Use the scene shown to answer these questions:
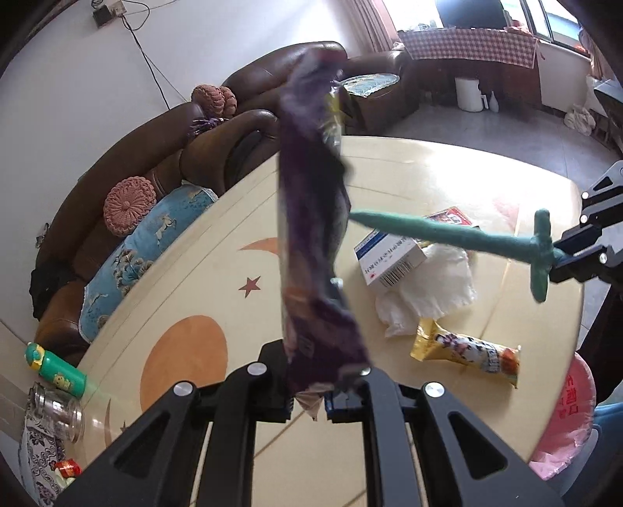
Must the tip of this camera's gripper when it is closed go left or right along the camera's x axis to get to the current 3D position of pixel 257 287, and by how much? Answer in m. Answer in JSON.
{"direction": "left", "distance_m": 0.073}

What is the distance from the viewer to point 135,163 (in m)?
1.070

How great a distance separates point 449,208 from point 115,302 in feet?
3.703

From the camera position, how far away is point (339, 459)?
6.14 inches

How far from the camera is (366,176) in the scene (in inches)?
16.30

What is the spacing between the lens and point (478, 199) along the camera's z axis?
0.904ft

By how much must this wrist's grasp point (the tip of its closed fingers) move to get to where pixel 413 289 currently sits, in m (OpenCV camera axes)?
(0.098, -0.010, 0.077)

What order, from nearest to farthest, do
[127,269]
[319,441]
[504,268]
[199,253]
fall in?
[319,441]
[504,268]
[199,253]
[127,269]

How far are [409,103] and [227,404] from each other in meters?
2.210

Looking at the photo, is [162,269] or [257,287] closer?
[257,287]

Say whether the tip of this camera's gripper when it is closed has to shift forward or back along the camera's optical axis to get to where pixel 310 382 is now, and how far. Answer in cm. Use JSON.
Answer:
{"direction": "back", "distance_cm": 6.6}

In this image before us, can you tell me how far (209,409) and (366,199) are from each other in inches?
14.19

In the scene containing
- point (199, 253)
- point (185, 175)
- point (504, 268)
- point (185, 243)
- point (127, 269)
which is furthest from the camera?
point (185, 175)

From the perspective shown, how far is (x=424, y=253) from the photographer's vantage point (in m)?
0.203

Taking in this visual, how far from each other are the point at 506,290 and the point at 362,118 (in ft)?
4.778

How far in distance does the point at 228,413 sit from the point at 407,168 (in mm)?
440

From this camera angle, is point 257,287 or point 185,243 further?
point 185,243

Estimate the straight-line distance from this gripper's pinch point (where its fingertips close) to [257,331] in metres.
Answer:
0.174

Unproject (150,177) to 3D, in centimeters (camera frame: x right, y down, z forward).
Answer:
(-94.1, -50.8, 113.3)

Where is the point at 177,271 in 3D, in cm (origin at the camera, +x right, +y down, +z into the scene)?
(-28.6, 1.8, 46.6)

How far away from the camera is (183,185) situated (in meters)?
1.098

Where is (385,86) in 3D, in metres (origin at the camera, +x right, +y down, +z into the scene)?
(0.529, -1.213, 1.259)

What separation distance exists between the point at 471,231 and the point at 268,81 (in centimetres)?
187.7

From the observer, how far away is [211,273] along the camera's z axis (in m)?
0.403

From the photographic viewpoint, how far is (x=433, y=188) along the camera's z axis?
326 mm

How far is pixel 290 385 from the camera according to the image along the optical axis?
0.227ft

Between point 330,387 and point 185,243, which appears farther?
point 185,243
